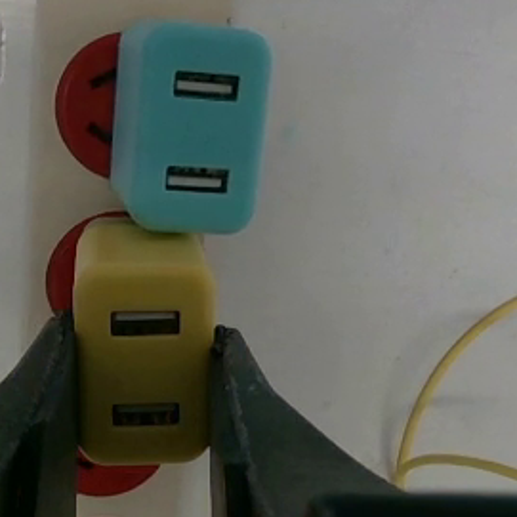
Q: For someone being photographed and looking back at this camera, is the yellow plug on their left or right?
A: Right.
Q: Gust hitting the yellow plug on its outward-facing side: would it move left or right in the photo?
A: Right.
